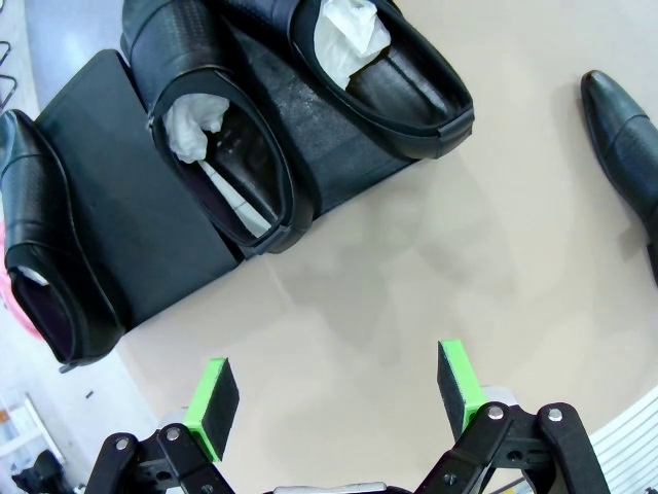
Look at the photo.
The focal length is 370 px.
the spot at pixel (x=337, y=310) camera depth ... 38 centimetres
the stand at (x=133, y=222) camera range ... 32 centimetres
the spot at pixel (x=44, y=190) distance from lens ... 27 centimetres
